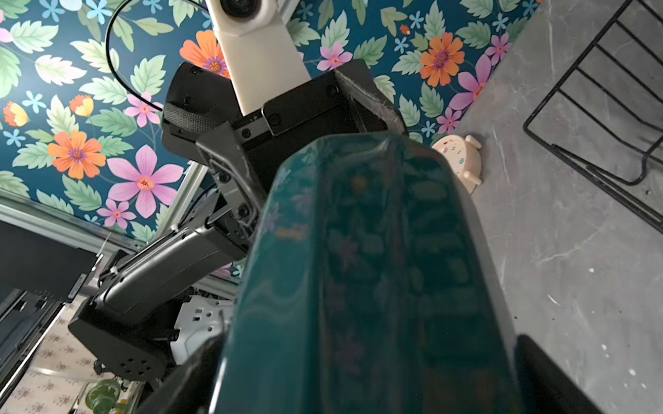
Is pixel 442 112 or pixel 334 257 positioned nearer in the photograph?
pixel 334 257

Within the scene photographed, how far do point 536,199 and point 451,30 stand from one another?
1.263ft

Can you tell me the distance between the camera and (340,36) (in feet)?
2.036

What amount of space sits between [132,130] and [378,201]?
0.701m

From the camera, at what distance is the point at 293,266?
0.081 m

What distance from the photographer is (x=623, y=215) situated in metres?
0.336

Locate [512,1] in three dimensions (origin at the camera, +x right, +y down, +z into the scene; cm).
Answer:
(37.0, -39.2, 61.7)

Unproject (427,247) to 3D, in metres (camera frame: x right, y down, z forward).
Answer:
(0.023, 0.009, 0.080)

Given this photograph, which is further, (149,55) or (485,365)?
(149,55)

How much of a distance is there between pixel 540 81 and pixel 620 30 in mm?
118

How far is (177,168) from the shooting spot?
705mm

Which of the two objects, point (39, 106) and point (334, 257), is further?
point (39, 106)

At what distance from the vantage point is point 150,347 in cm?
43.8

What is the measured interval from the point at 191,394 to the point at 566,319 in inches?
15.80

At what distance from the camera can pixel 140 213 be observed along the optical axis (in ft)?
2.431

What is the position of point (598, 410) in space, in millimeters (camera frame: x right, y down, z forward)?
(55, 39, 70)

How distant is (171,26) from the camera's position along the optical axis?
0.583 meters

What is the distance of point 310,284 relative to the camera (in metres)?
0.077

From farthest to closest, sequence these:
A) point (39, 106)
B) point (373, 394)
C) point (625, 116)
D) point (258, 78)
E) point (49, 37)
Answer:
1. point (39, 106)
2. point (49, 37)
3. point (625, 116)
4. point (258, 78)
5. point (373, 394)

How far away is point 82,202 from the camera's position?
716 millimetres

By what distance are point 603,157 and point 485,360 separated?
429mm

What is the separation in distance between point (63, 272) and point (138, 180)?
328mm

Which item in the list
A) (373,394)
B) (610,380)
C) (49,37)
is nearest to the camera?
(373,394)
